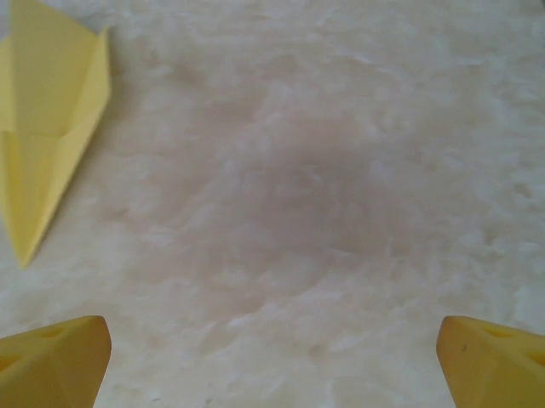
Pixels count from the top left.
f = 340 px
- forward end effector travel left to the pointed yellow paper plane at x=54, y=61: 21.6 cm
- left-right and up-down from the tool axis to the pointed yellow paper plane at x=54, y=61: left 17.1 cm and up 6.3 cm
